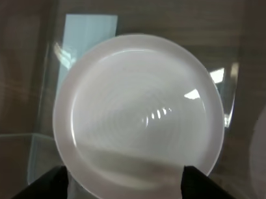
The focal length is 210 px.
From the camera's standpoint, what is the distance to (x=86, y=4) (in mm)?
280

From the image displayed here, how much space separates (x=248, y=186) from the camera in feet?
0.757

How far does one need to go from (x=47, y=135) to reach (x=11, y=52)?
139mm

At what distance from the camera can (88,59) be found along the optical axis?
23.7cm

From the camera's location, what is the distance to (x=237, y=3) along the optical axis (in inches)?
9.48

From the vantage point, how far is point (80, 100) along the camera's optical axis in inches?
10.13

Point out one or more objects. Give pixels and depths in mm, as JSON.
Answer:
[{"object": "white plate", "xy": [139, 117], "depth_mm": 244}, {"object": "label", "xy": [87, 30], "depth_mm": 277}]

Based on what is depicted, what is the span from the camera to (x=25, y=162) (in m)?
0.291

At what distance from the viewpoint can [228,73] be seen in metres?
0.239

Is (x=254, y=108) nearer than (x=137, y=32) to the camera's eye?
Yes

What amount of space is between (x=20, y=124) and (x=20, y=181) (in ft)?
0.270

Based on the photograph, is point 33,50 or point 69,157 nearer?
point 69,157

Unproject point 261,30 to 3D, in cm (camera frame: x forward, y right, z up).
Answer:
(23.4, 13.8, 7.4)

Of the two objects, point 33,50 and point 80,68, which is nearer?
point 80,68

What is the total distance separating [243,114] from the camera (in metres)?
0.235

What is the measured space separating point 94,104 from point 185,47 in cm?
12.8

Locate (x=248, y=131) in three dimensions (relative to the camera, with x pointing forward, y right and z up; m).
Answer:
(0.233, 0.124, -0.034)

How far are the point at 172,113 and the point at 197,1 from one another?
0.440 ft
